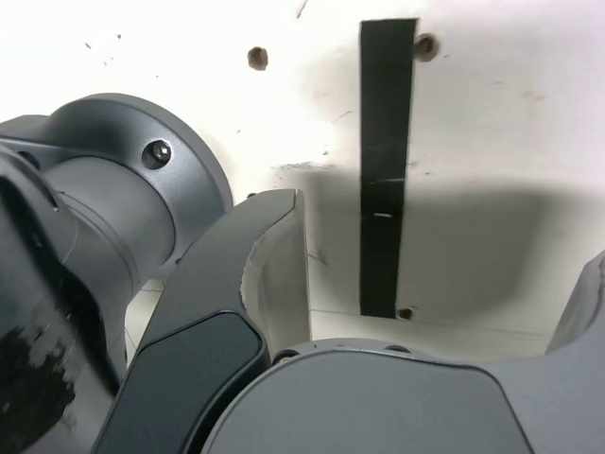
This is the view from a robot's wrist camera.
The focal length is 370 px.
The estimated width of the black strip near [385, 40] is 1.9 centimetres.
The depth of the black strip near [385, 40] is 13.4 centimetres.
